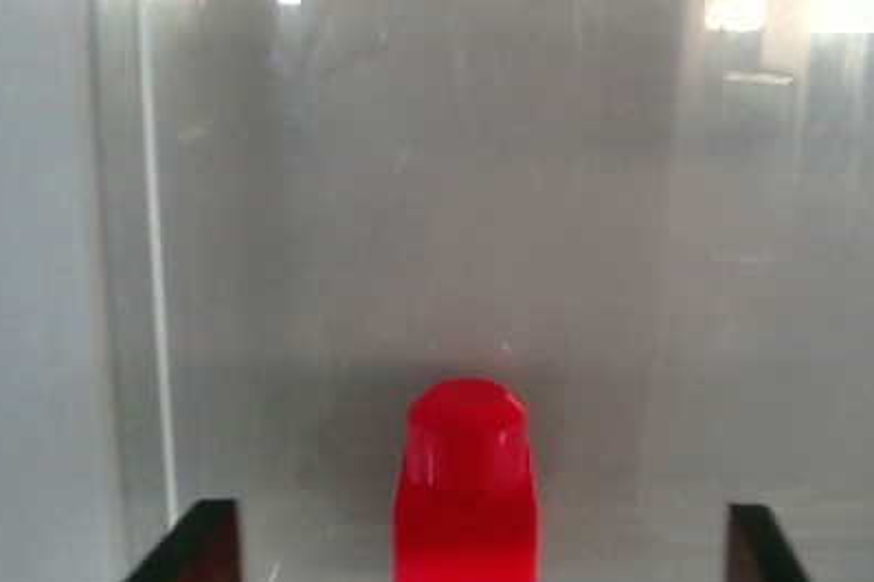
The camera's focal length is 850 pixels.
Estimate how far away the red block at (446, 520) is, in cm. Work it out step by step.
Physical span: about 3.0 cm
Opposite edges: (394, 520), (539, 520)
Apparent span = 539 - 394 = 145 px
Distance from the camera = focal length * physical span / apparent span = 850 * 3.0 / 145 = 17.6 cm
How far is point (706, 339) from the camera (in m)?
0.211
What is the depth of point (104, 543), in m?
0.215
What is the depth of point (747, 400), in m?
0.215
